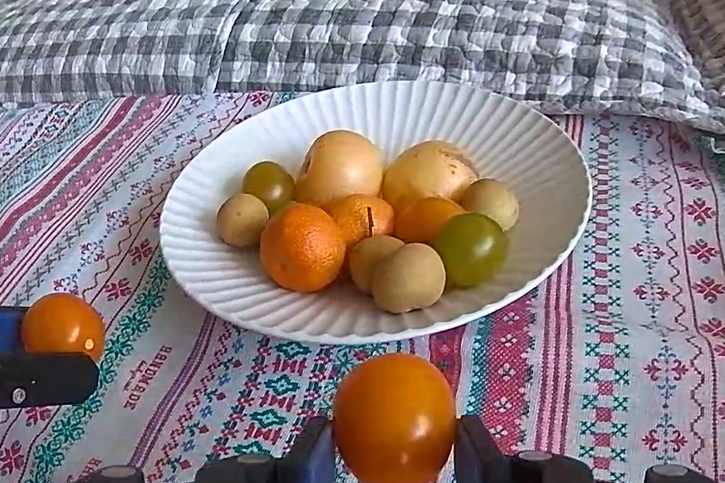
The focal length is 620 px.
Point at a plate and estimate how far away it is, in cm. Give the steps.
Location: (216, 231)
Edge pixels: (160, 238), (591, 186)
Size in pixels = √((591 − 160)² + (238 − 186)²) = 434 px
Real size ≈ 20.4 cm
Distance = focal length × real size / size in pixels = 620 × 20.4 / 434 = 29.1 cm
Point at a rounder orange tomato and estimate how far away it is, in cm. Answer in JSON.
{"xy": [394, 422], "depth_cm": 13.1}
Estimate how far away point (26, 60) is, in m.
0.51
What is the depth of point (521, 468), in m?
0.10
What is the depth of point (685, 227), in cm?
30.9
